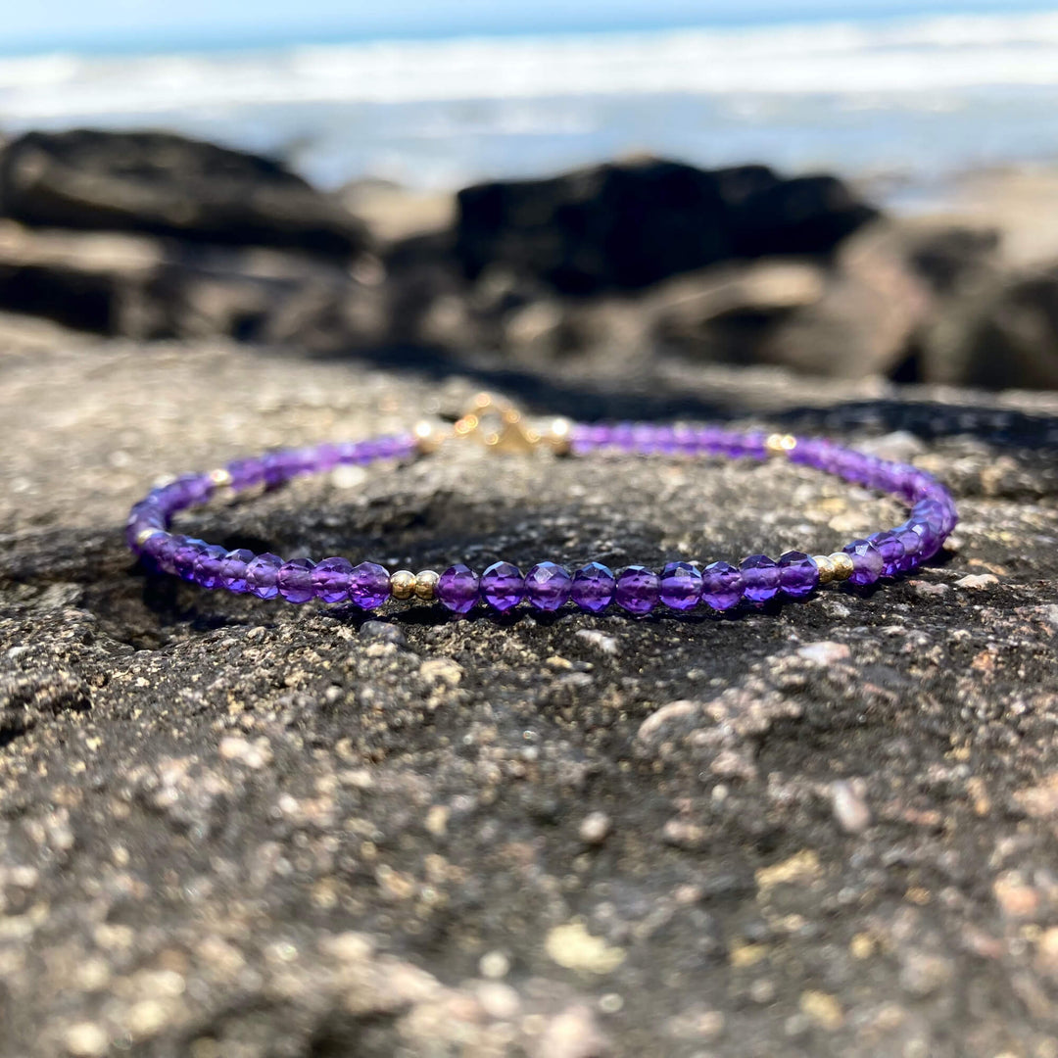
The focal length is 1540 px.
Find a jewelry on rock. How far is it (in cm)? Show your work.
Position in the image: (545, 578)
Opposite edges: (126, 533), (951, 520)
Size in the image = √((951 − 126)² + (533 − 520)²) = 825 px
Physical size ≈ 6.1 cm
Distance = focal length × physical size / size in the image = 1540 × 6.1 / 825 = 11.4 cm
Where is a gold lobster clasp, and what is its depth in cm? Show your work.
Position in the image: (498, 428)
Opposite edges: (418, 425), (569, 432)
Size in the image = √((569 − 418)² + (432 − 425)²) = 151 px
Physical size ≈ 1.4 cm
Distance = focal length × physical size / size in the image = 1540 × 1.4 / 151 = 14.3 cm
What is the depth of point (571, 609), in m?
0.108
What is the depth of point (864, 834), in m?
0.091
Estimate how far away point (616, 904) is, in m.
0.089
